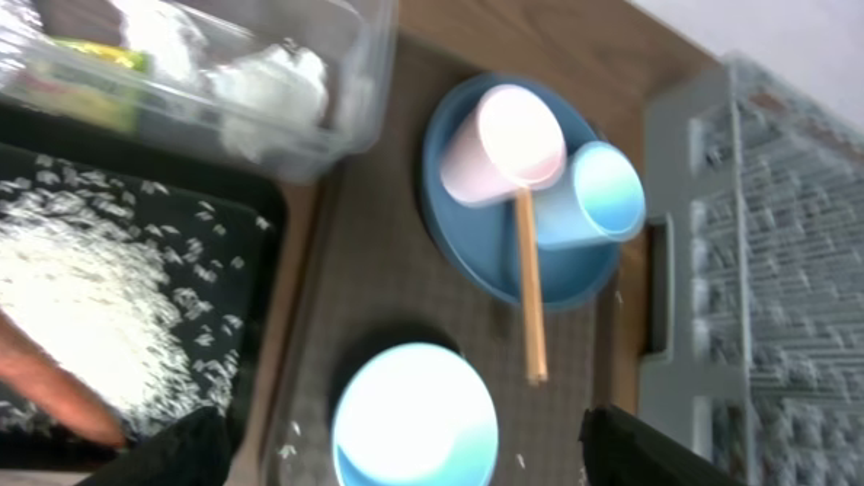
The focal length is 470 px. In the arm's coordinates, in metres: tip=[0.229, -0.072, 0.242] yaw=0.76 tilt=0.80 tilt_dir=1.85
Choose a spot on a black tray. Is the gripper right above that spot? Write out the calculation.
Black tray: pixel (9, 133)
Spot straight below the gripper: (238, 389)
Offset right in the picture ≈ -0.147 m
Offset up in the picture ≈ 0.151 m
Picture right, in the arm's axes = (cos(yaw), sin(yaw)) = (cos(0.76), sin(0.76)) = (0.725, 0.689)
Picture up, in the arm's axes = (-sin(yaw), cos(yaw)) = (-0.689, 0.725)
Move = offset right * picture right + offset up * picture up = -0.147 * (0.725, 0.689) + 0.151 * (-0.689, 0.725) = (-0.211, 0.008) m
New position = tip + move = (0.229, -0.072) + (-0.211, 0.008) = (0.018, -0.064) m
Distance to move = sqrt((-0.211)^2 + 0.008^2) = 0.211 m
Lined up (within 0.02 m)? 0.211 >= 0.02, so no
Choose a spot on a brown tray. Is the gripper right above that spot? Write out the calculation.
Brown tray: pixel (387, 296)
Spot straight below the gripper: (238, 389)
Offset right in the picture ≈ 0.107 m
Offset up in the picture ≈ 0.071 m
Picture right, in the arm's axes = (cos(yaw), sin(yaw)) = (cos(0.76), sin(0.76)) = (0.725, 0.689)
Picture up, in the arm's axes = (-sin(yaw), cos(yaw)) = (-0.689, 0.725)
Move = offset right * picture right + offset up * picture up = 0.107 * (0.725, 0.689) + 0.071 * (-0.689, 0.725) = (0.029, 0.125) m
New position = tip + move = (0.229, -0.072) + (0.029, 0.125) = (0.258, 0.053) m
Distance to move = sqrt(0.029^2 + 0.125^2) = 0.128 m
Lined up (within 0.02 m)? 0.128 >= 0.02, so no
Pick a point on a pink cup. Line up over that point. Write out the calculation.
Pink cup: pixel (506, 152)
Spot straight below the gripper: (238, 389)
Offset right in the picture ≈ 0.165 m
Offset up in the picture ≈ 0.171 m
Picture right, in the arm's axes = (cos(yaw), sin(yaw)) = (cos(0.76), sin(0.76)) = (0.725, 0.689)
Picture up, in the arm's axes = (-sin(yaw), cos(yaw)) = (-0.689, 0.725)
Move = offset right * picture right + offset up * picture up = 0.165 * (0.725, 0.689) + 0.171 * (-0.689, 0.725) = (0.002, 0.238) m
New position = tip + move = (0.229, -0.072) + (0.002, 0.238) = (0.231, 0.166) m
Distance to move = sqrt(0.002^2 + 0.238^2) = 0.238 m
Lined up before the move (within 0.02 m)? 0.238 >= 0.02, so no
